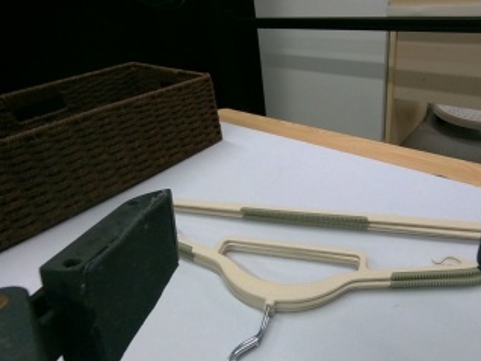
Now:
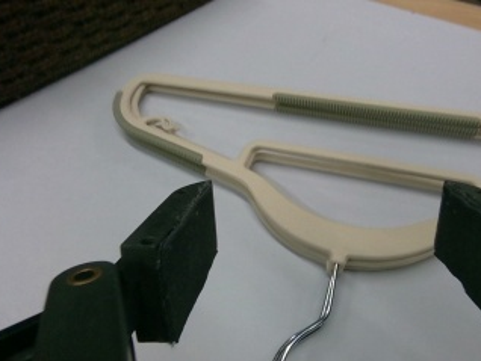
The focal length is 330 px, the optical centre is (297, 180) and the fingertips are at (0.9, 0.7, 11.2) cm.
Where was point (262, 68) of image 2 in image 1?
[237, 192]
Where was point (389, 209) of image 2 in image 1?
[307, 274]
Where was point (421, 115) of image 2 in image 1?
[333, 217]
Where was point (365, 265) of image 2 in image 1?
[286, 306]
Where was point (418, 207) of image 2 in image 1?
[326, 273]
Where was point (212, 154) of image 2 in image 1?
[199, 246]
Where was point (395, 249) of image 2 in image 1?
[304, 295]
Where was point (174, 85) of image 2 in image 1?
[177, 204]
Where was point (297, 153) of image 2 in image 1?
[253, 243]
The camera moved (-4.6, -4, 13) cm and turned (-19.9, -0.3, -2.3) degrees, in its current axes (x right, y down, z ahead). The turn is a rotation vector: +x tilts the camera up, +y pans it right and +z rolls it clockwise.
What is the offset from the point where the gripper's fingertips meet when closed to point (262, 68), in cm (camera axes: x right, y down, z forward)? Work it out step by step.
Match in image 1: (237, 192)
Lens distortion: small
Without the rotation = (237, 192) rotated by (19.9, 0.3, 2.3) degrees = (238, 71)
Disparity in x = 238 - 262 = -24 px
Pixels from centre = 238 - 297 = -59 px
Depth = (focal length * move right - pixels from centre * move ahead) / disparity = (330 * (-4.6) - (-59) * 13) / (-24) = (-1518 - (-767)) / (-24) = -751 / (-24) = 31.3 cm
Right of the camera = (x - centre x) * depth / focal length = (262 - 297) * 31.3 / 330 = -3.3 cm
Down from the camera = (y - centre y) * depth / focal length = (68 - 180) * 31.3 / 330 = -10.6 cm
Offset = (right, down, depth) - fingertips = (-3.3, -10.6, 31.3) - (0.9, 0.7, 11.2) = (-4.2, -11.3, 20.1) cm
Would the fingertips close on that exact spot? no
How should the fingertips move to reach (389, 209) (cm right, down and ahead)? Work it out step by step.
Match in image 1: (307, 274)
Lens distortion: small
Without the rotation = (307, 274) rotated by (19.9, 0.3, 2.3) degrees = (307, 157)
Disparity in x = 307 - 389 = -82 px
Pixels from centre = 307 - 297 = 10 px
Depth = (focal length * move right - pixels from centre * move ahead) / disparity = (330 * (-4.6) - 10 * 13) / (-82) = (-1518 - 130) / (-82) = -1648 / (-82) = 20.1 cm
Right of the camera = (x - centre x) * depth / focal length = (389 - 297) * 20.1 / 330 = 5.6 cm
Down from the camera = (y - centre y) * depth / focal length = (209 - 180) * 20.1 / 330 = 1.8 cm
Offset = (right, down, depth) - fingertips = (5.6, 1.8, 20.1) - (0.9, 0.7, 11.2) = (4.7, 1.1, 8.9) cm
Would the fingertips close on that exact spot? no
